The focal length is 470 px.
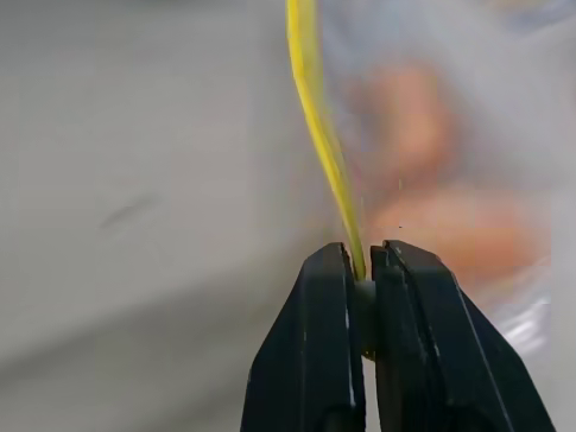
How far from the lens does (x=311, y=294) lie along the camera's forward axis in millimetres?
74

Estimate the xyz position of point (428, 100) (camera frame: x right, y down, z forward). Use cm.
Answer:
(8.1, -6.7, 26.6)

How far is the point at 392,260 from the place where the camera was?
0.277ft

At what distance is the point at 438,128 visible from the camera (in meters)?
0.252

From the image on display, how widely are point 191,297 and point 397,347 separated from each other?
0.326ft

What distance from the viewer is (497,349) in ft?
0.209

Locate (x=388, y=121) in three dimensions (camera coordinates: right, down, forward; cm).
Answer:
(5.3, -4.9, 24.3)

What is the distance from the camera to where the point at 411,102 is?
0.851ft

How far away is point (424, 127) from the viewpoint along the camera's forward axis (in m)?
0.248

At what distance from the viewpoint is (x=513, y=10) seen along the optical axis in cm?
40.5

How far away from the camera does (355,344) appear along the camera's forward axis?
66mm

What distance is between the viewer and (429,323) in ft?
0.216

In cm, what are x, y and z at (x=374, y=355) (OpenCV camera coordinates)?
(1.4, 2.2, 7.5)
